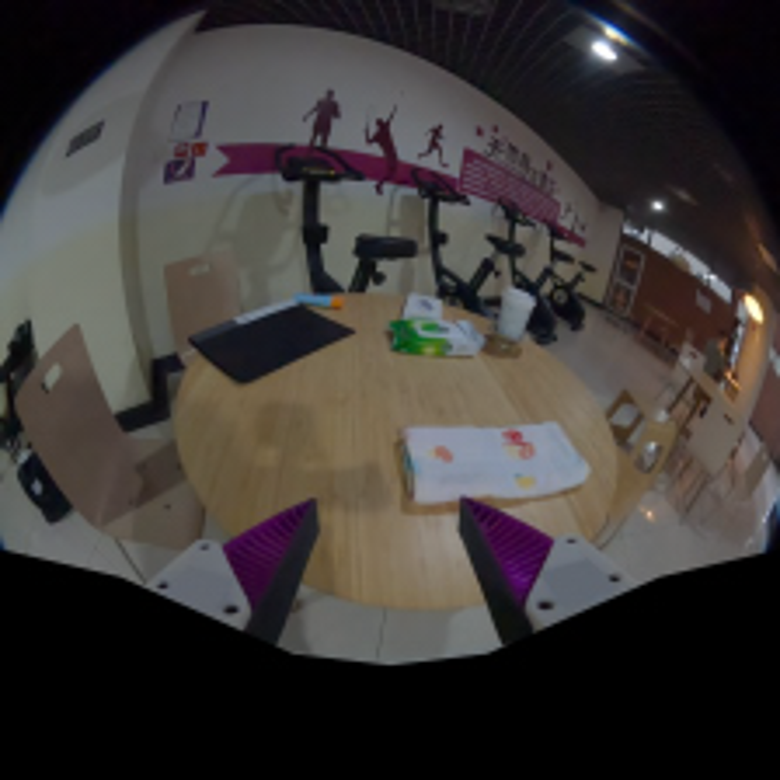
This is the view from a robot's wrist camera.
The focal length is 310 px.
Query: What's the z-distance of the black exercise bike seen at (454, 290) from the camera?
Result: Approx. 223.7 cm.
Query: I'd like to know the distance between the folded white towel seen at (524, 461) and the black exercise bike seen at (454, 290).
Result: Approx. 204.7 cm.
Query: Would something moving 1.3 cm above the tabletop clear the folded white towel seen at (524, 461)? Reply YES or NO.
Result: NO.
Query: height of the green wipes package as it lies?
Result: Approx. 3.9 cm.
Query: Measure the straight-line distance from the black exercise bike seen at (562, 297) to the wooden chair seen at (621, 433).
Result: Approx. 288.2 cm.
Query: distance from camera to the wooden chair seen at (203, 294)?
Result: Approx. 115.0 cm.
